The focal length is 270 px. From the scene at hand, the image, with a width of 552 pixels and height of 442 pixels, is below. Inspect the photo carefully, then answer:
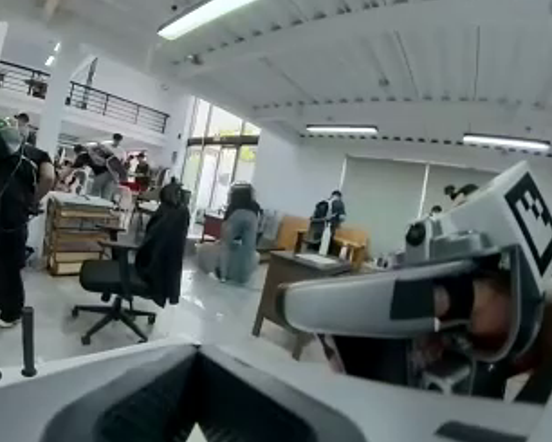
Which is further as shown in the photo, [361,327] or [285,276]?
[285,276]

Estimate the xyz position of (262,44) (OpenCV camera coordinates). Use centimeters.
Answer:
(-4.7, -165.2, 230.4)

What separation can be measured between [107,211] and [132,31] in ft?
6.480

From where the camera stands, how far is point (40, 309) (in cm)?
135.6

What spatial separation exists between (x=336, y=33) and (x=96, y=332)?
9.102 ft

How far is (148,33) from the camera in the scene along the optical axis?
2.265m

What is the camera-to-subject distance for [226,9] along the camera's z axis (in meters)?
1.603

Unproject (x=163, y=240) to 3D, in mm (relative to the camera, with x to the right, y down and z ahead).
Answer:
(-649, 121, 1484)

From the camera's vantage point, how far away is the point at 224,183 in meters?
4.341

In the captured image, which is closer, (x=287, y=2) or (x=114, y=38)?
(x=287, y=2)

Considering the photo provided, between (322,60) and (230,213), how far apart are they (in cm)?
192.5

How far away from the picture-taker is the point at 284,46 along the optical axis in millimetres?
2198

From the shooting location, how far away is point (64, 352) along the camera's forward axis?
1113mm

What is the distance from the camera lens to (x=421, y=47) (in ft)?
6.922

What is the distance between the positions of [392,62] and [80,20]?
10.328ft

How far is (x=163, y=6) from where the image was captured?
1.842m

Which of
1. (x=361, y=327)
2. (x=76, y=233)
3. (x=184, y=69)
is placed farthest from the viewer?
(x=184, y=69)

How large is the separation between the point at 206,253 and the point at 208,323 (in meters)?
1.447

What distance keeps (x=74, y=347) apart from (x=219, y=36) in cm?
295.2

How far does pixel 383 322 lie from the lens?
13.1 centimetres

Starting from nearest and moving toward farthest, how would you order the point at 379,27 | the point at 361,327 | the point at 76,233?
the point at 361,327
the point at 379,27
the point at 76,233

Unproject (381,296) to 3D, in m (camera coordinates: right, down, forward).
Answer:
(0.051, 0.036, 0.131)

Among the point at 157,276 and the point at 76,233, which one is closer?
the point at 157,276
